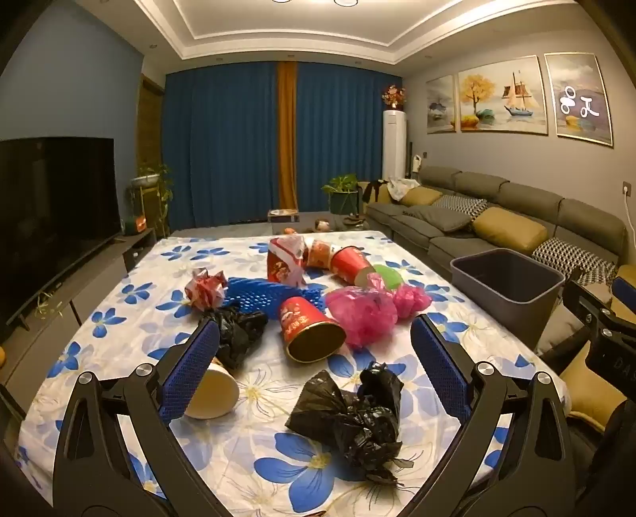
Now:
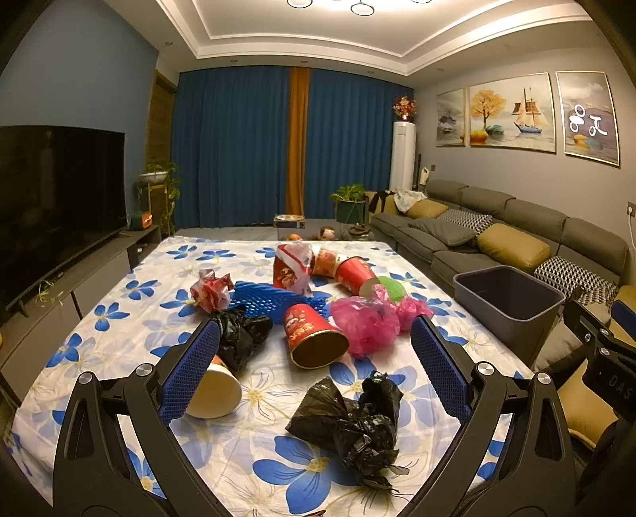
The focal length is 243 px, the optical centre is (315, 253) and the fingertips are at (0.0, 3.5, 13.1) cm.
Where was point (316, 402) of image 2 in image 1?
[313, 397]
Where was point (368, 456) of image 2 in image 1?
[370, 450]
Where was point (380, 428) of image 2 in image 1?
[381, 421]
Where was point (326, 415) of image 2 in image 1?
[325, 410]
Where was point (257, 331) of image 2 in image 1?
[252, 328]
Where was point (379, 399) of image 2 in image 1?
[378, 391]
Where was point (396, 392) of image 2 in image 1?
[396, 383]
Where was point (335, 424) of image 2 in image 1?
[334, 419]
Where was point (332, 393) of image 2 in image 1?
[329, 386]
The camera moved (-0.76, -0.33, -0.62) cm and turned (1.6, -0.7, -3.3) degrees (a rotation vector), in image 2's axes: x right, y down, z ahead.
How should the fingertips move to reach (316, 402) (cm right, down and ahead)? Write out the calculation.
Match in image 1: (313, 397)
Lens distortion: too large to triangulate
Depth ≈ 19.2 cm
Right of the camera ≈ 0.1 cm
Down from the camera ≈ 13.7 cm
From the fingertips = (right, down, depth) − fingertips = (0.1, 13.7, 19.2) − (0.0, 3.5, 13.1) = (0.1, 10.2, 6.1) cm
Between the fingers? no
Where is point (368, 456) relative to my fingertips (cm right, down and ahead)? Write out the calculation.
Match in image 1: (370, 450)
Lens distortion: too large to triangulate
Depth ≈ 14.6 cm
Right of the camera ≈ 4.4 cm
Down from the camera ≈ 17.0 cm
From the fingertips = (right, down, depth) − fingertips = (4.4, 17.0, 14.6) − (0.0, 3.5, 13.1) = (4.4, 13.5, 1.5) cm
Between the fingers? no
